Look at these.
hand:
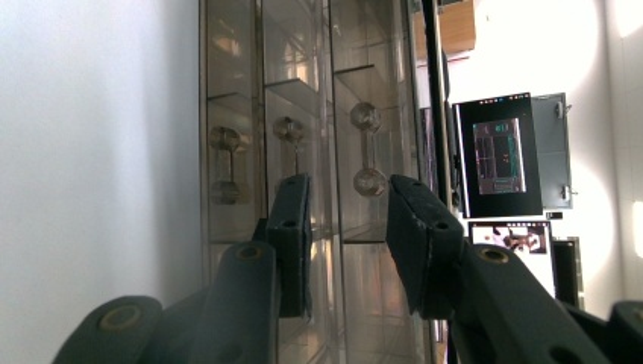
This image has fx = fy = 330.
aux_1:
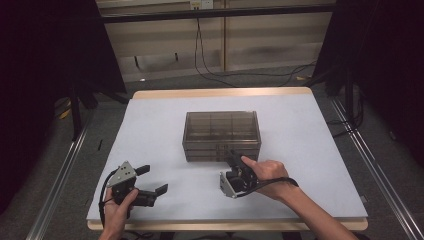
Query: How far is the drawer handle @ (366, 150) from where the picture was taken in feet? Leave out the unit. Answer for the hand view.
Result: 0.4
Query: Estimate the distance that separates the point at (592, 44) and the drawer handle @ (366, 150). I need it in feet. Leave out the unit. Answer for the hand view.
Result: 14.6
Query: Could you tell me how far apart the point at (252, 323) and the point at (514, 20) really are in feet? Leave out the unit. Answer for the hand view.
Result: 14.8
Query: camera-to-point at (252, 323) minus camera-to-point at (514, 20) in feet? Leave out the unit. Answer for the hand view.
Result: -11.6
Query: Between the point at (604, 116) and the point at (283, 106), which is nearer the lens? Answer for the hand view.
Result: point at (283, 106)
